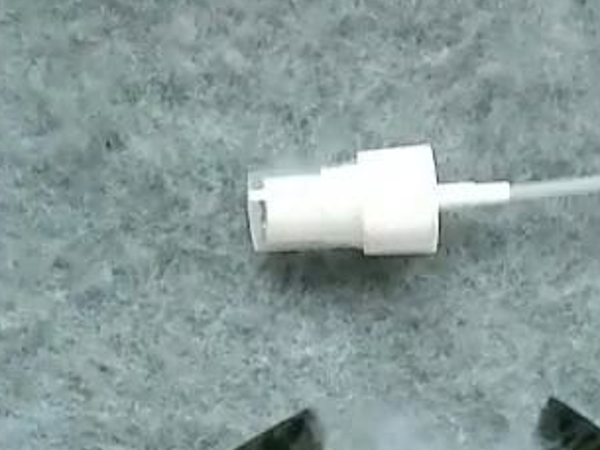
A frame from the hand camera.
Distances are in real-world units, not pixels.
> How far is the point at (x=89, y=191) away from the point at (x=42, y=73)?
1.1 in.
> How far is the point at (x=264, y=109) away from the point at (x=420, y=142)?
1.5 in.
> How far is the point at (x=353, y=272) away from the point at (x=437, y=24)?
2.4 in.
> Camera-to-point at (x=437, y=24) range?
8.4 in.
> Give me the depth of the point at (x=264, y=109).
8.3 in.
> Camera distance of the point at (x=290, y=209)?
7.7 in.
